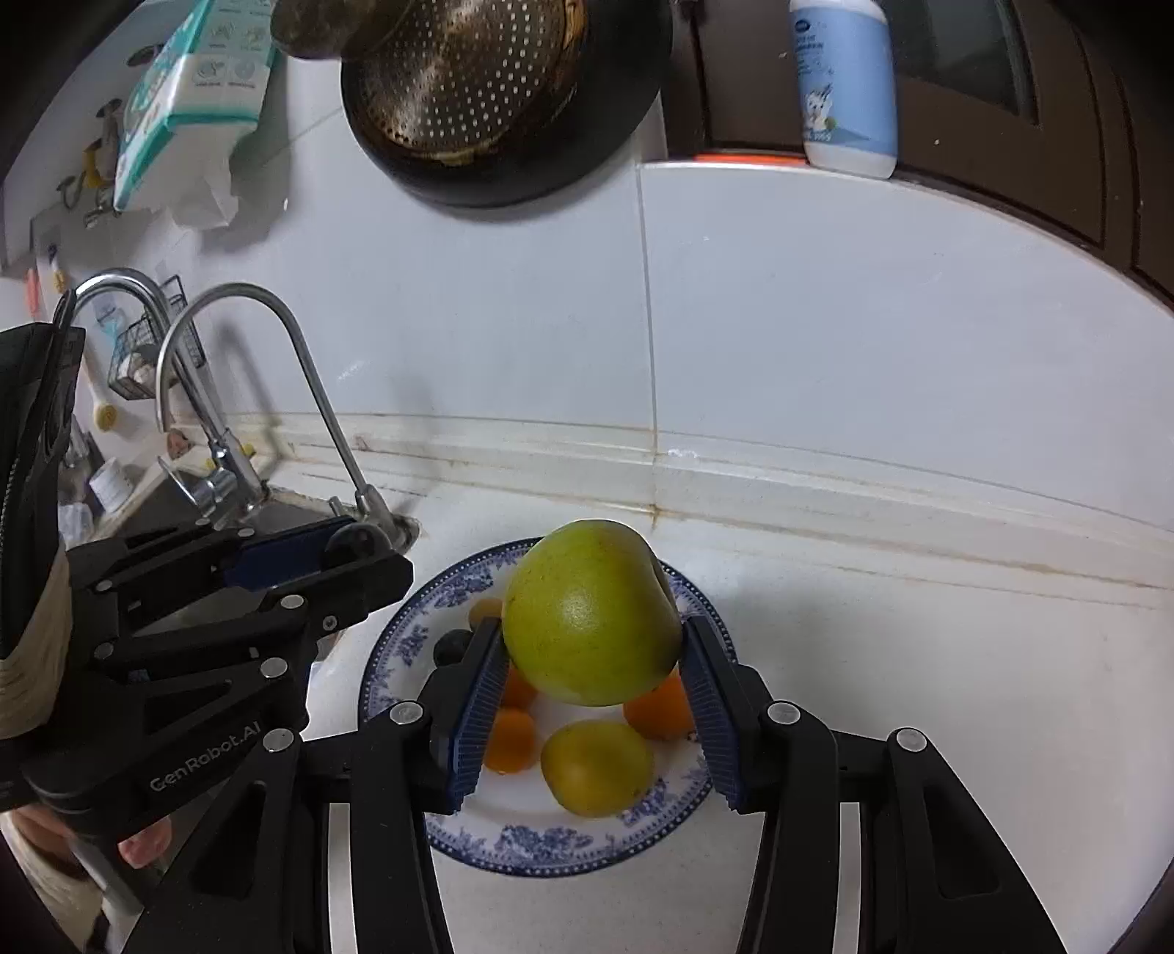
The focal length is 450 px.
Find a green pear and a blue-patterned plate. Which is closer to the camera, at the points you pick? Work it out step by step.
Green pear: at (588, 610), depth ≈ 10.0 cm
Blue-patterned plate: at (511, 826), depth ≈ 17.7 cm
Compare the depths: 10.0 < 17.7
Closer: green pear
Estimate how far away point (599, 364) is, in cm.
30.5
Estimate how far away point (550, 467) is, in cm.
36.5
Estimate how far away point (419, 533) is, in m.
0.37
